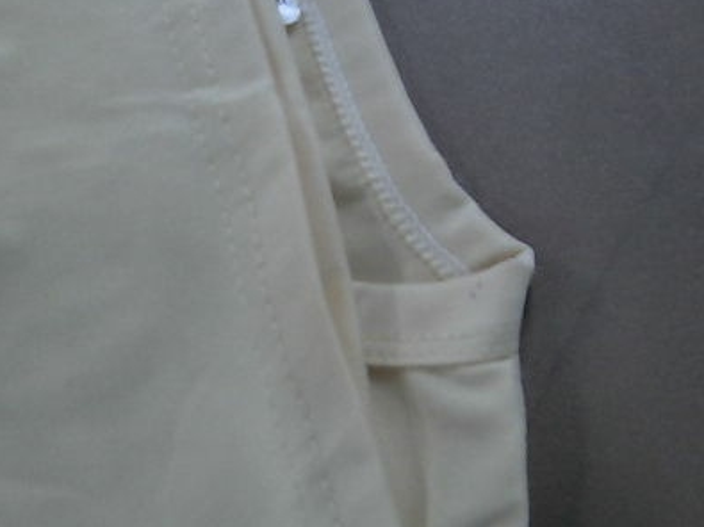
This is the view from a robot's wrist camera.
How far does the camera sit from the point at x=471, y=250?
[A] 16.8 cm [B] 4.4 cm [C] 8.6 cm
[A]
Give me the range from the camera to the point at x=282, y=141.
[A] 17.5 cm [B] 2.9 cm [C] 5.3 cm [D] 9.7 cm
[A]
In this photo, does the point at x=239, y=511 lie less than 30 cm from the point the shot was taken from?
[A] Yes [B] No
[A]
